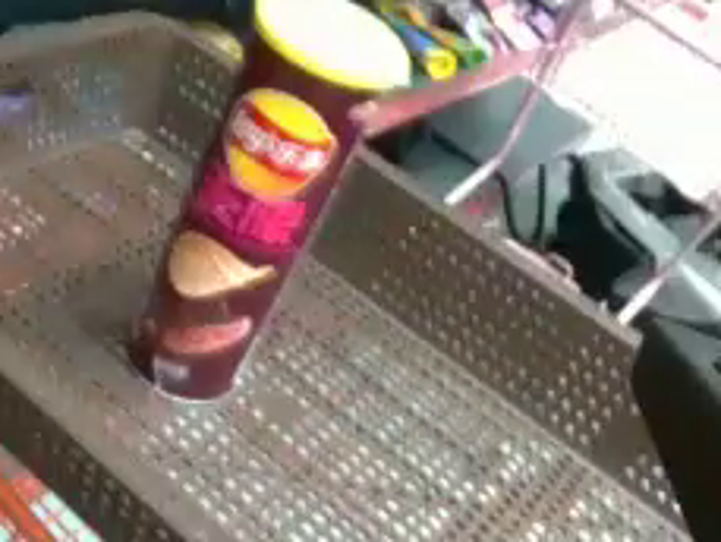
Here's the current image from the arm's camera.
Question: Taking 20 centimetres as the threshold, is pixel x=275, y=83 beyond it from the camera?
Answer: yes

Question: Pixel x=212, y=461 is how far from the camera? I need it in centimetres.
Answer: 50.6 centimetres

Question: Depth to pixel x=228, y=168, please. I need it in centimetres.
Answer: 44.3 centimetres

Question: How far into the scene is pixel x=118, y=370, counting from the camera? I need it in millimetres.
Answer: 522 millimetres

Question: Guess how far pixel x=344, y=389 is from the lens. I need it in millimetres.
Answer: 596 millimetres

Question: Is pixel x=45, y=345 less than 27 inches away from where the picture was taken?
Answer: yes

